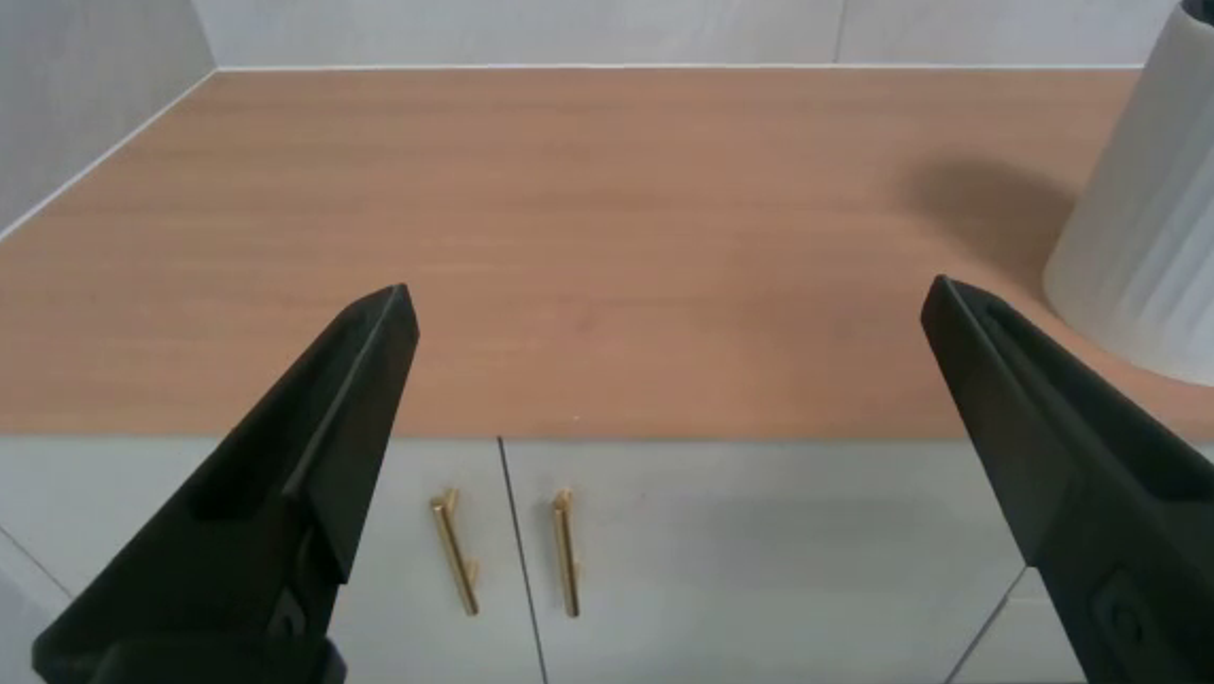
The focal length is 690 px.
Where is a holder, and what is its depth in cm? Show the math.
Location: (1198, 190)
Endpoints: (1173, 11), (1173, 377)
Apparent size = 377 − 11 = 366 px
Physical size ≈ 21.7 cm
Distance = focal length × physical size ÷ apparent size = 690 × 21.7 ÷ 366 = 40.9 cm
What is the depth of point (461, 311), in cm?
50.6
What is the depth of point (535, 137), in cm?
72.1
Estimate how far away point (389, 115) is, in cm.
76.8
